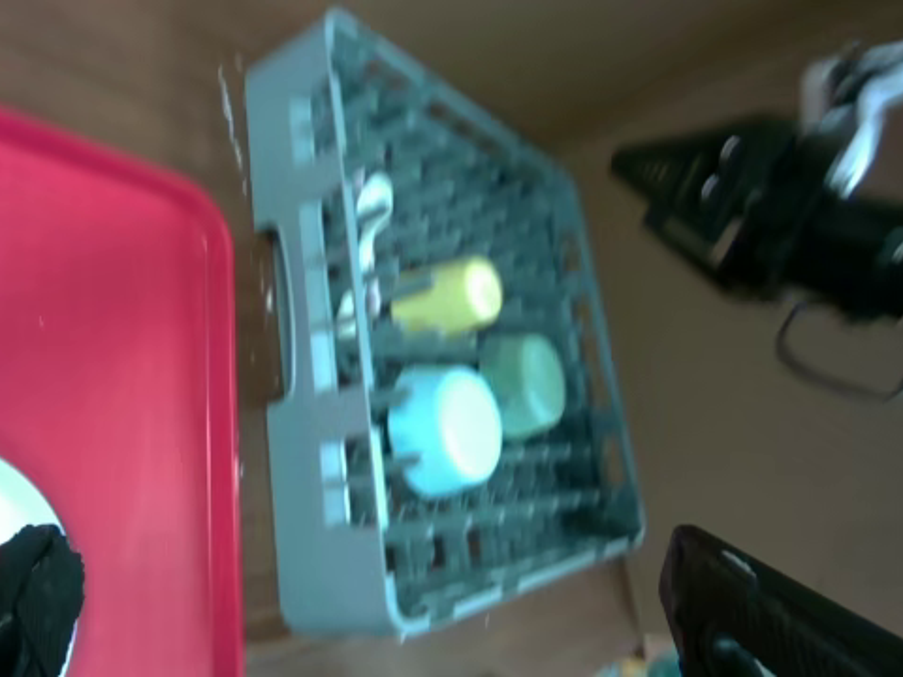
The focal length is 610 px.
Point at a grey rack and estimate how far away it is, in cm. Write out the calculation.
Pixel: (493, 551)
Edges: (426, 69), (465, 615)
Apparent span = √((465 - 426)² + (615 - 69)²) = 547 px
Actual span ≈ 48.9 cm
Distance = focal length · actual span / apparent span = 610 · 48.9 / 547 = 54.5 cm
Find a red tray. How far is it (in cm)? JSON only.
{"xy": [0, 264], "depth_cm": 35.4}
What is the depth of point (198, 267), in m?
0.459
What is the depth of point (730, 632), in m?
0.078
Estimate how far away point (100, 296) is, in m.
0.396
